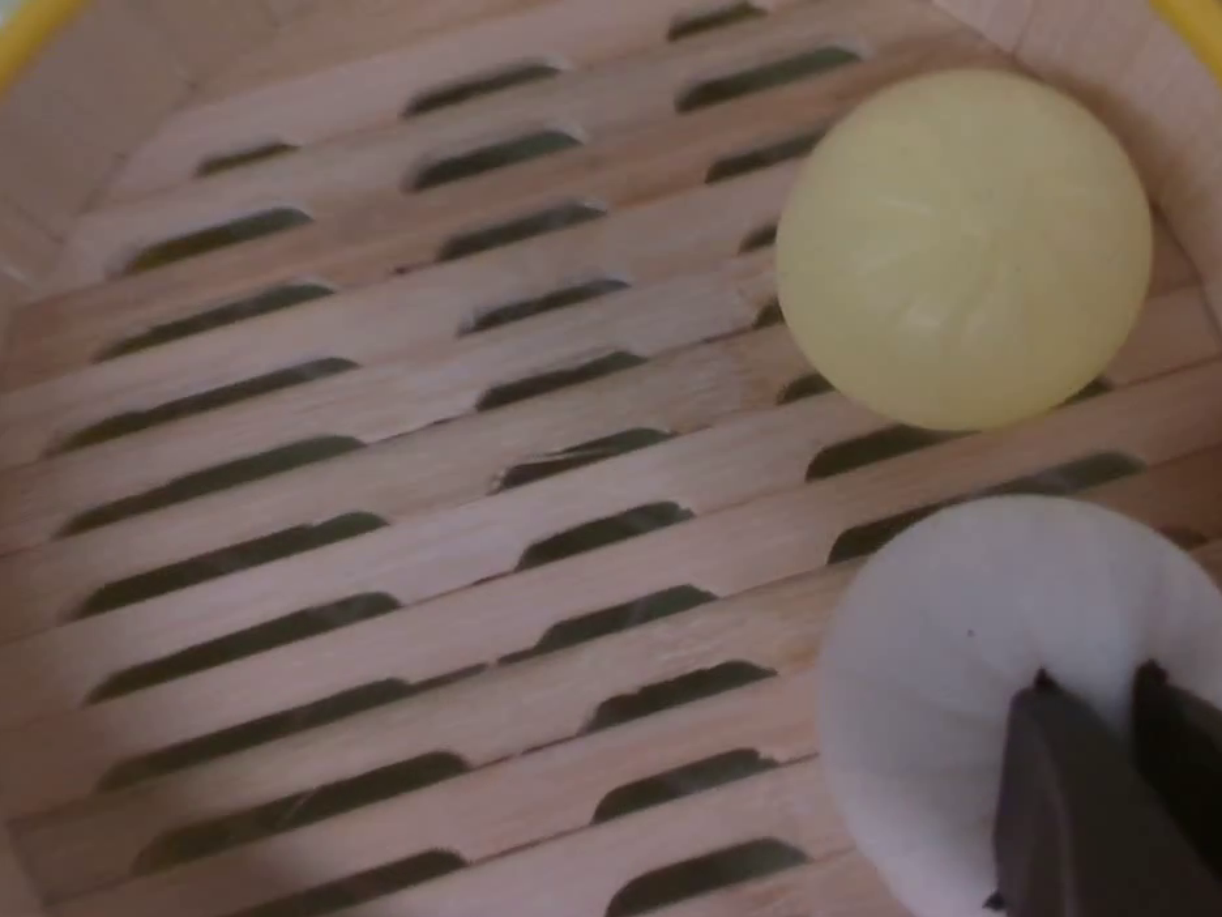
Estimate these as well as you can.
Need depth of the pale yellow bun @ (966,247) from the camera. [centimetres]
16.7 centimetres
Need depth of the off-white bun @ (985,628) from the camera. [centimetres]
11.8 centimetres
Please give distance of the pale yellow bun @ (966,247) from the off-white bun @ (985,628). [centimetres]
7.0 centimetres
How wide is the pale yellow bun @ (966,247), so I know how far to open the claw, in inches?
2.2 inches
